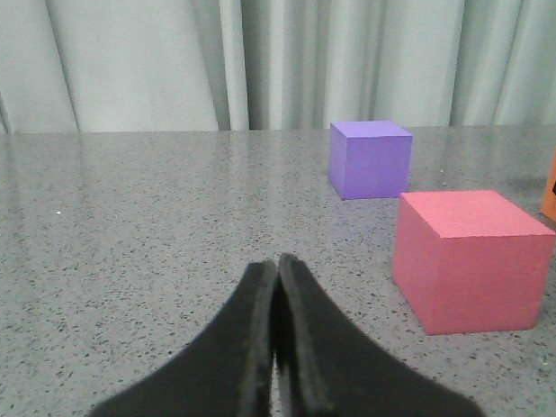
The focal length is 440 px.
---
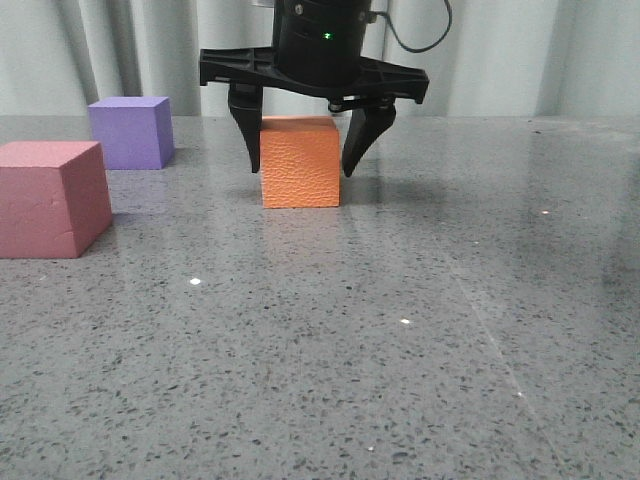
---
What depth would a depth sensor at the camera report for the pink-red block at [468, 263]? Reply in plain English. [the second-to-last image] The scene depth at the pink-red block at [468, 263] is 22.5 cm.
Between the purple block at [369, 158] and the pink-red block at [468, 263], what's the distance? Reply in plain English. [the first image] The 3D distance between the purple block at [369, 158] and the pink-red block at [468, 263] comes to 18.5 cm.
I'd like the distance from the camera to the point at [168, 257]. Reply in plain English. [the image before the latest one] From the lens, the point at [168, 257] is about 31.4 cm away.
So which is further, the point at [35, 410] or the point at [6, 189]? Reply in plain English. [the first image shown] Between the point at [35, 410] and the point at [6, 189], the object deeper in the scene is the point at [6, 189].
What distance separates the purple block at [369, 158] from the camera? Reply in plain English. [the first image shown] In camera coordinates, the purple block at [369, 158] has a depth of 39.5 cm.
